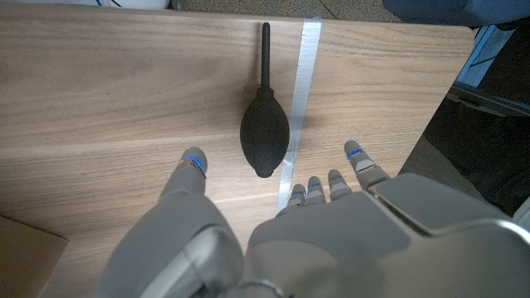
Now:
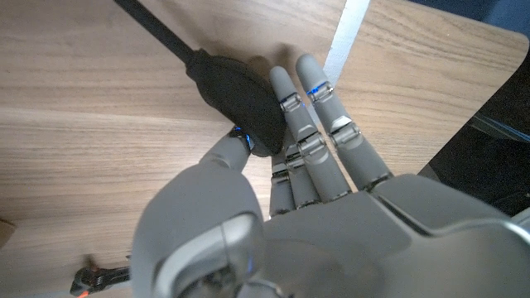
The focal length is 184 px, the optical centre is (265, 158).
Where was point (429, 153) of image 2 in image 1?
[412, 138]
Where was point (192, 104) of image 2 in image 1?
[196, 124]
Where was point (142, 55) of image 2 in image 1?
[156, 93]
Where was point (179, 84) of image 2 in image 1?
[185, 110]
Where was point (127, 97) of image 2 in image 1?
[148, 125]
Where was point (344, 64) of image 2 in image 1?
[313, 75]
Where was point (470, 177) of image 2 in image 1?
[481, 159]
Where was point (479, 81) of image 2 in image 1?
[438, 70]
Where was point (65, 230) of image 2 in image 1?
[105, 241]
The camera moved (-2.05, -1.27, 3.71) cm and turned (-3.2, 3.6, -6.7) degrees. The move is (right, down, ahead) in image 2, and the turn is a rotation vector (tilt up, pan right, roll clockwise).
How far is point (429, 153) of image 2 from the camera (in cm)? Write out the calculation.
Same point in image 1: (412, 138)
Lens distortion: small
Corrected for the turn = (412, 138) rotated by (3.2, -3.6, 6.7) degrees = (396, 145)
Disparity in x = 396 − 429 = -33 px
Pixels from centre = 396 − 265 = 131 px
Depth = (focal length × move right − pixels from centre × move ahead) / disparity = (184 × (-2.05) − 131 × 3.71) / (-33) = (-377.2 − 486.01) / (-33) = -863.21 / (-33) = 26.2 cm
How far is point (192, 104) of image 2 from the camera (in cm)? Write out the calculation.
Same point in image 1: (196, 124)
Lens distortion: small
Corrected for the turn = (196, 124) rotated by (3.2, -3.6, 6.7) degrees = (187, 103)
Disparity in x = 187 − 192 = -5 px, too small to triangulate
Estimated depth ≈ 16.0 cm
